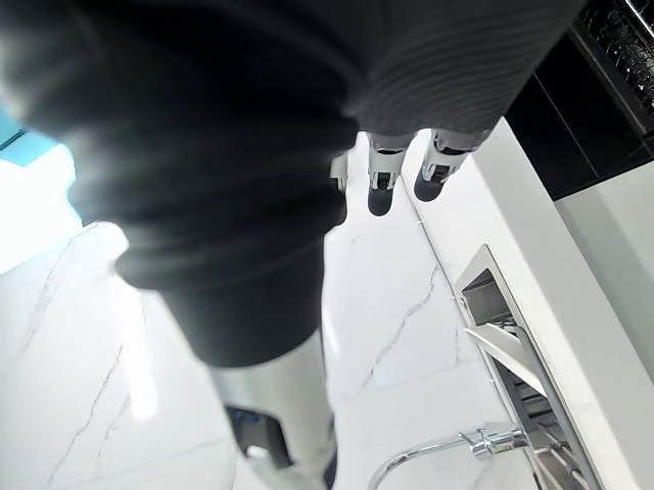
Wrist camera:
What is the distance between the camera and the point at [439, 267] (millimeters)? 763 millimeters.
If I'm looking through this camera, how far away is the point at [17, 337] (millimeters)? 1043 millimeters.
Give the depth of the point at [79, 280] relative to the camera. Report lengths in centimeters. 98.8 centimeters.
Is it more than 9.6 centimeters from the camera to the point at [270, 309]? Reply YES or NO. NO.
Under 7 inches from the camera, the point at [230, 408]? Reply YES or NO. YES.
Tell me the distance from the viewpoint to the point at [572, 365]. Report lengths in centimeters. 23.7 centimeters.
